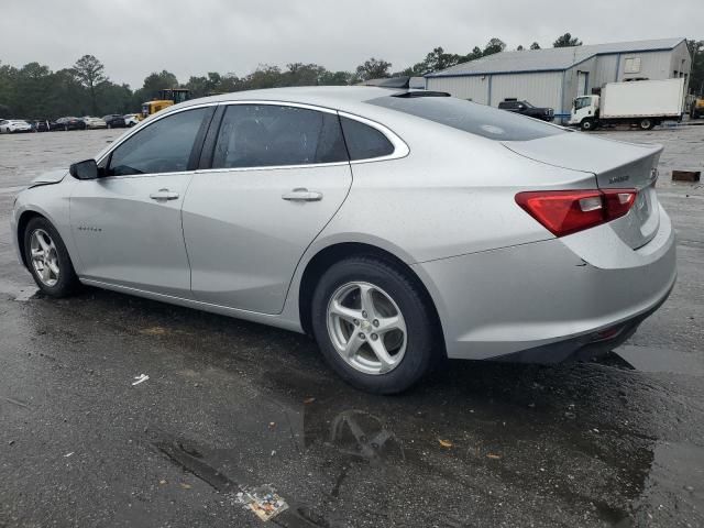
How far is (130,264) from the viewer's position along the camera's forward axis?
4.42m

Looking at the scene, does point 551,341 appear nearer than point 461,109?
Yes

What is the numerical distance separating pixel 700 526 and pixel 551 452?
0.66 meters

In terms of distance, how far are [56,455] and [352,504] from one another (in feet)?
4.70

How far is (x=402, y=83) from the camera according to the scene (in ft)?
14.7

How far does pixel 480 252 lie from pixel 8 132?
70.7 m

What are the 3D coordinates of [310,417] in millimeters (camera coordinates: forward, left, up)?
(3174, 211, -786)

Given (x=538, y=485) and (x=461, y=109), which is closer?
(x=538, y=485)

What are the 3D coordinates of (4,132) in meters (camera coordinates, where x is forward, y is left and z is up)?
(62.84, 35.21, 13.34)

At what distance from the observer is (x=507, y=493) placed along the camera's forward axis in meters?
2.53

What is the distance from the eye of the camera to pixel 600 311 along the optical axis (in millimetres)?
2760

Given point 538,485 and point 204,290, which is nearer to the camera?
point 538,485

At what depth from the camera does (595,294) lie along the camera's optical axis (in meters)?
2.72

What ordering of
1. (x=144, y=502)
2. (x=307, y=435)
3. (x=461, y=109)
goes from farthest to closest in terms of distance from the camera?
(x=461, y=109) > (x=307, y=435) > (x=144, y=502)

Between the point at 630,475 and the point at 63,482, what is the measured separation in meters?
2.43

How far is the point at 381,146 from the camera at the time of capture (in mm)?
3244

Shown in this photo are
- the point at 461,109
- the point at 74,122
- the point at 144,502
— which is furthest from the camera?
the point at 74,122

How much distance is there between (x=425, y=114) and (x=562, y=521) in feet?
6.98

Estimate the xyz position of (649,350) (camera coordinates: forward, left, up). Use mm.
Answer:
(3914, -1880, -546)

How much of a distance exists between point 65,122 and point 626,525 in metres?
74.3

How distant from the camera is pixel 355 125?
133 inches

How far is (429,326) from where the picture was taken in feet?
10.1

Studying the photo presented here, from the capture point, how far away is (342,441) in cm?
294
